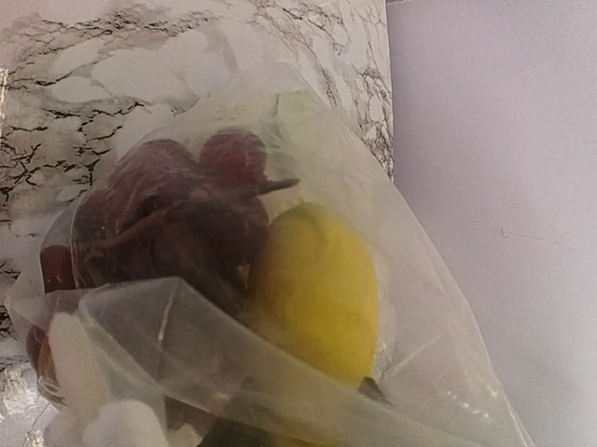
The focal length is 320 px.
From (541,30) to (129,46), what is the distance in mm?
583

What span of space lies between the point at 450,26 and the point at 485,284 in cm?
44.4

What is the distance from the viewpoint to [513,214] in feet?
1.357

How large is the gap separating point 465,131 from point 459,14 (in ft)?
0.734

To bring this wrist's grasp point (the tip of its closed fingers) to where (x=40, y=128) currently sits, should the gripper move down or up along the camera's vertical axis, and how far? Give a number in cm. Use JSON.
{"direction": "up", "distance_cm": 9.6}

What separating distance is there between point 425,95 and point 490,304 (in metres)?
0.360

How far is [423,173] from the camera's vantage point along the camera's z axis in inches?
19.01

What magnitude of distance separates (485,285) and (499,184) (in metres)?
0.161

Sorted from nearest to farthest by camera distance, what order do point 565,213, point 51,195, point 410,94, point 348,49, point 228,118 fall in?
point 51,195, point 228,118, point 348,49, point 565,213, point 410,94

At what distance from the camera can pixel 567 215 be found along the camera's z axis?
36.5cm

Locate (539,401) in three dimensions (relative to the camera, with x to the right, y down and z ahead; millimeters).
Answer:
(412, 302, 388)

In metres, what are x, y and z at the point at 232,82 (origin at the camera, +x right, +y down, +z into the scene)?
(-0.047, -0.096, 0.187)

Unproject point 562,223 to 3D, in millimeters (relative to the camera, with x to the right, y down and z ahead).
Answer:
(396, -9, 370)

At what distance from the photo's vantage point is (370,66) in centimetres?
38.6

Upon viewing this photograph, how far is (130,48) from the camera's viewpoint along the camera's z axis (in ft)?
0.407

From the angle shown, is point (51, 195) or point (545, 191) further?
point (545, 191)

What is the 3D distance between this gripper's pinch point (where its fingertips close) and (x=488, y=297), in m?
0.460

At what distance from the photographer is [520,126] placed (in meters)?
0.394

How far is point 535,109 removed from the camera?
0.377 m

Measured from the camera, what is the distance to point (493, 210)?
429 millimetres

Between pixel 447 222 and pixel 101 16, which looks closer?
pixel 101 16

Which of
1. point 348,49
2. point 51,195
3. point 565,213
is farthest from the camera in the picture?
point 565,213

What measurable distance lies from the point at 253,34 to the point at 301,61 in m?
0.063

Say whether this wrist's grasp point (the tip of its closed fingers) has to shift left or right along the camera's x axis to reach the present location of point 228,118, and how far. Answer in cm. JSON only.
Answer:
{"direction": "left", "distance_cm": 5.0}

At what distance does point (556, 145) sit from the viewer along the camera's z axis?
36.5 cm

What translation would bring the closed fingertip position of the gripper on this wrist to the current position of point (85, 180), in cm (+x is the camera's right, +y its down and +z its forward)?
(-9.9, -7.5, 2.3)

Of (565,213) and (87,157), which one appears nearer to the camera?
(87,157)
